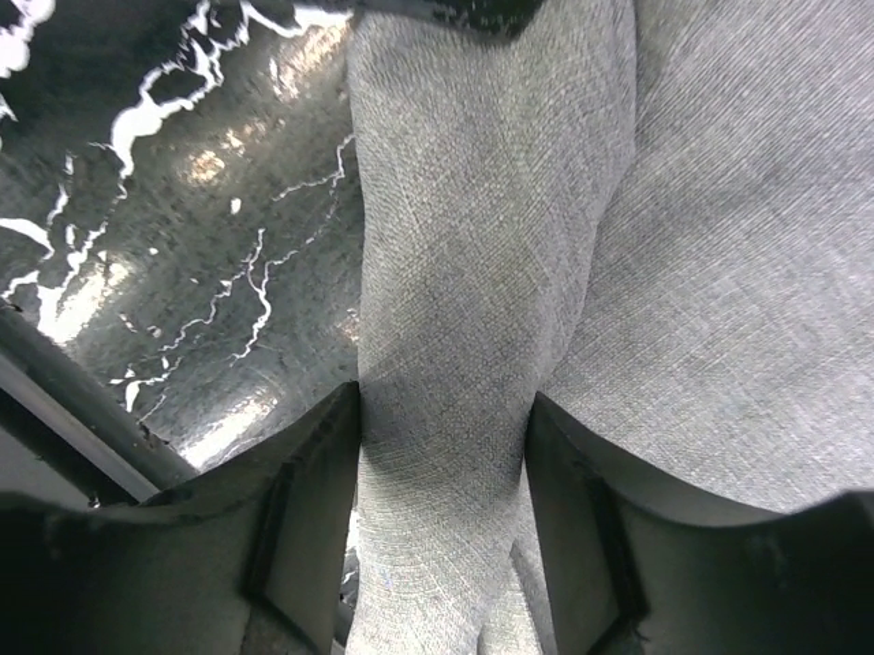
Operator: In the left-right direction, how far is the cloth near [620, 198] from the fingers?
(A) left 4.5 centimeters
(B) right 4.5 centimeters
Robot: B
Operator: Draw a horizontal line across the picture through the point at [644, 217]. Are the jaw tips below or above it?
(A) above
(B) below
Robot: B
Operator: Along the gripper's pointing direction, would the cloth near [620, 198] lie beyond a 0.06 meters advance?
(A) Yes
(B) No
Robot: B
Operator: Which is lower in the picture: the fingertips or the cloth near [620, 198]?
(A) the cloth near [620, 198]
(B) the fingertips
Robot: B
